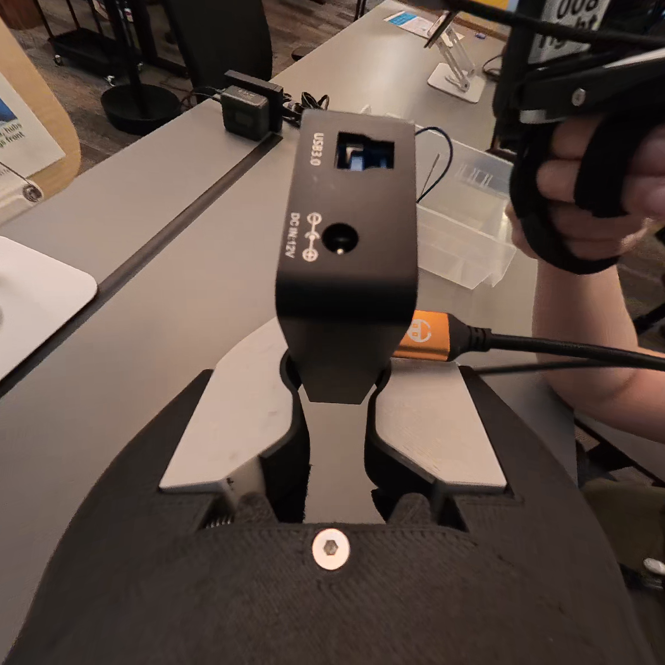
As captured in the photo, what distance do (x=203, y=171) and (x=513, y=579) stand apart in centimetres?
60.4

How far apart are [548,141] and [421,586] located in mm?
207

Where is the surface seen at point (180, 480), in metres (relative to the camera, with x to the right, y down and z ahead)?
(-0.031, 0.030, 0.065)

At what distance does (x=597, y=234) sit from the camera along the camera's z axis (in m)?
0.17

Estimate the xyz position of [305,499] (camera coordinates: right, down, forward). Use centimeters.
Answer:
(-2.5, 15.7, 29.6)

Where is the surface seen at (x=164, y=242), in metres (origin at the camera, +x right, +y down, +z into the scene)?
(-0.225, -0.122, 0.424)

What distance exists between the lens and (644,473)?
50.0cm

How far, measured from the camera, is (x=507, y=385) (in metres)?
0.40

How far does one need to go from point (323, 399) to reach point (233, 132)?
0.63 m

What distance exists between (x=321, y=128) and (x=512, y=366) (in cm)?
43.8

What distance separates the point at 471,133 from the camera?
0.82 meters

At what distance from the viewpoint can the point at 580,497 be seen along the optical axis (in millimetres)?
59

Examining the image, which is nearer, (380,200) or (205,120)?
(380,200)

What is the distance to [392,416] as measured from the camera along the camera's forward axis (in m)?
0.08

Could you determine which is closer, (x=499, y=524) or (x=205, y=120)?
(x=499, y=524)

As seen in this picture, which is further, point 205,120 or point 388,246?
point 205,120

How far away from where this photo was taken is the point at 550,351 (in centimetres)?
10.2

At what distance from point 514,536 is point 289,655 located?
0.132 ft

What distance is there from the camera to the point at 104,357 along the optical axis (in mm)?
332

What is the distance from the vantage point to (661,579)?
12.25 inches

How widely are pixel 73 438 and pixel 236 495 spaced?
32.0cm
